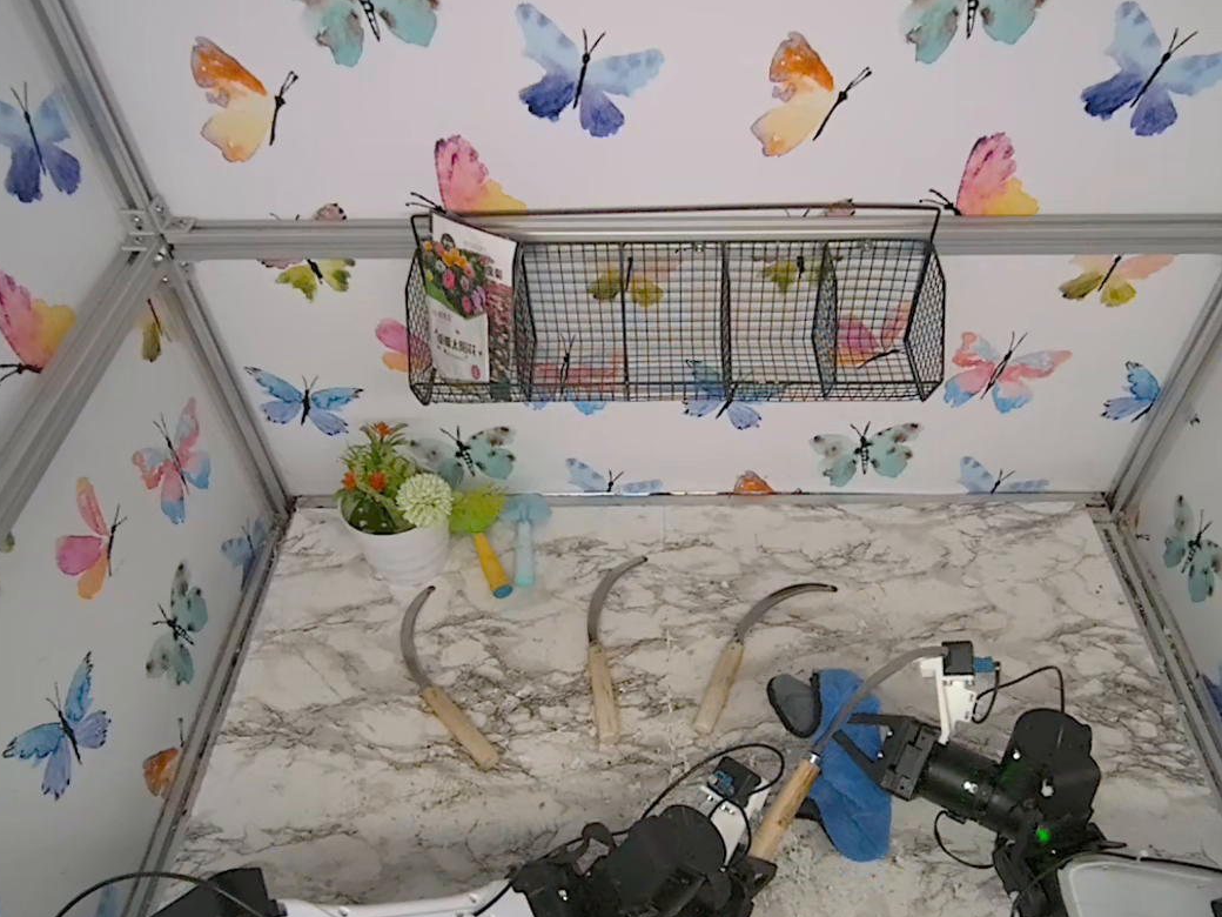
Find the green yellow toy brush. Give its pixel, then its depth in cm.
(476, 514), 120.1 cm
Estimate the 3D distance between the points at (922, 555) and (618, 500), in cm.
42.6
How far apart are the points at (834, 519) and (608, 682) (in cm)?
41.2
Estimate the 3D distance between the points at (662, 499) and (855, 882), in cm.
59.7
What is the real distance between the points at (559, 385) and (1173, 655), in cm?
85.0
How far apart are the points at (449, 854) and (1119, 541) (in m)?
0.97
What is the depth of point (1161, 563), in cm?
118.7
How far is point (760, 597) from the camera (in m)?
1.13
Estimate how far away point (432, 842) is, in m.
0.92
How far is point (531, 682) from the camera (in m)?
1.04
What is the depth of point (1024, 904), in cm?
68.8
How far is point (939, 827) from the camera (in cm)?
78.4
